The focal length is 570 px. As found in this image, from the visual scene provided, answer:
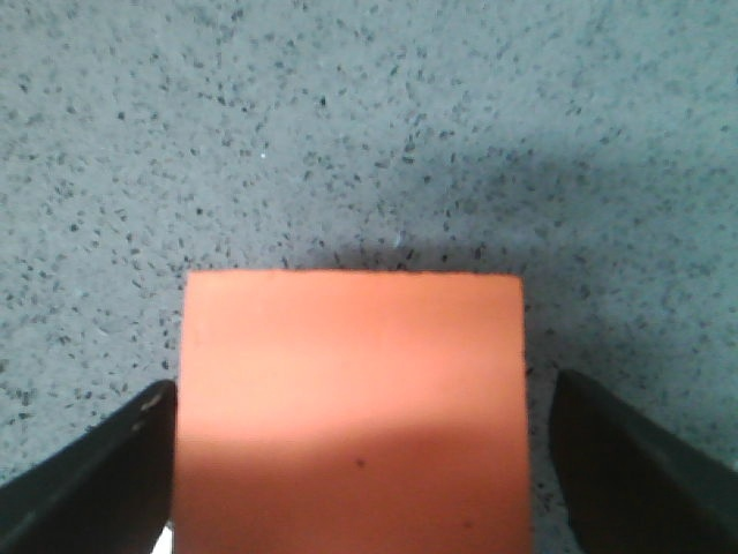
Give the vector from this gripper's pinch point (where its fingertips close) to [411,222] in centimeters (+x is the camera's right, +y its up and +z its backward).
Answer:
(1.1, 4.4, -5.0)

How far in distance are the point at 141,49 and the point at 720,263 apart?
18.4cm

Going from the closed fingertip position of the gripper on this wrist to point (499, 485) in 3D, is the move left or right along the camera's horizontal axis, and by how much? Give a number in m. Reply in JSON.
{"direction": "right", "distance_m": 0.019}

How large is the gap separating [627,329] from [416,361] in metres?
0.091

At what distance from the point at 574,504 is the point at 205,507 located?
0.214ft

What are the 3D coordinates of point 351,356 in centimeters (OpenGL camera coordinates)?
(-0.2, -1.6, -9.8)

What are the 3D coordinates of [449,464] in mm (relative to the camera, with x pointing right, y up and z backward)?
(14, -33, -95)

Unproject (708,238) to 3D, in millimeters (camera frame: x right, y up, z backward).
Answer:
(100, 7, -168)

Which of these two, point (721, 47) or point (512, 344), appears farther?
point (721, 47)

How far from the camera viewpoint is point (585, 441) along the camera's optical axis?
0.099 meters

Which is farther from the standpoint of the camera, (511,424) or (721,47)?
(721,47)

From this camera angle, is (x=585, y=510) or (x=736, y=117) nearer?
(x=585, y=510)

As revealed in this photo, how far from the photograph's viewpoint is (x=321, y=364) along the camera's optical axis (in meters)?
0.097

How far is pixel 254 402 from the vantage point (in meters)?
0.096

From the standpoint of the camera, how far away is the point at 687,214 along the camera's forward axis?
0.169m

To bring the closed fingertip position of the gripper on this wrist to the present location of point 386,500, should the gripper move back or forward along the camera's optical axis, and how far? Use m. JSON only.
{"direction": "back", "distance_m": 0.024}

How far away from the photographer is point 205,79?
0.175 metres

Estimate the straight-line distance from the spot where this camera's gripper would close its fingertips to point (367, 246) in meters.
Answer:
0.061

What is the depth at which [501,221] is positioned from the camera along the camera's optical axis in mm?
167

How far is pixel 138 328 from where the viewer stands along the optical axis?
0.519 ft

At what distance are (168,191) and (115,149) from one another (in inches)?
0.82

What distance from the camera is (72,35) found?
177 mm

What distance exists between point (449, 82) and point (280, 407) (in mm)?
121

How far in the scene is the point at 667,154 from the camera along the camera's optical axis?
0.567 feet
